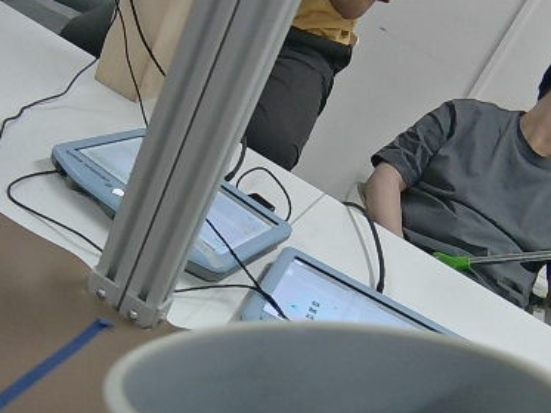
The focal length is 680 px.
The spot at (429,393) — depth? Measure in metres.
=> 0.15 m.
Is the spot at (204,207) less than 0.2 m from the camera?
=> No.
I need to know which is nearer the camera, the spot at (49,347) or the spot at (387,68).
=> The spot at (49,347).
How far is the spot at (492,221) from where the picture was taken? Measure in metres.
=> 1.55 m.
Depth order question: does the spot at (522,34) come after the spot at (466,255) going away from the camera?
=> Yes.
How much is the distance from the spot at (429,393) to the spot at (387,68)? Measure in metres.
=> 2.33 m.
